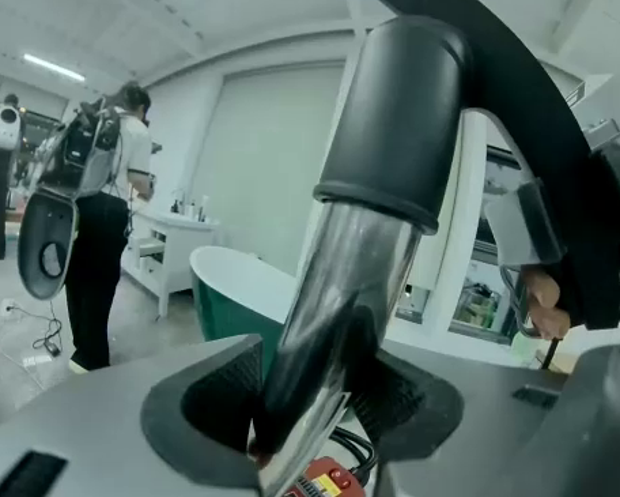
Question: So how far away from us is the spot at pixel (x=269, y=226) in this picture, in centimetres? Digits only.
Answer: 175.4

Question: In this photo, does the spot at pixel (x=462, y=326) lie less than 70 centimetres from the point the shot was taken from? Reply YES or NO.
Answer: NO.

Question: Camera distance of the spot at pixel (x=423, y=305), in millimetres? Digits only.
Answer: 1467

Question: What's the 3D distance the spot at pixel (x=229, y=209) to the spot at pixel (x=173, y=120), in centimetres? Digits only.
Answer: 155.8

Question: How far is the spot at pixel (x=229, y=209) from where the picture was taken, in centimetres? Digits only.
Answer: 189.0

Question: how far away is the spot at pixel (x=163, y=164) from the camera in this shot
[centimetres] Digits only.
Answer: 202.6

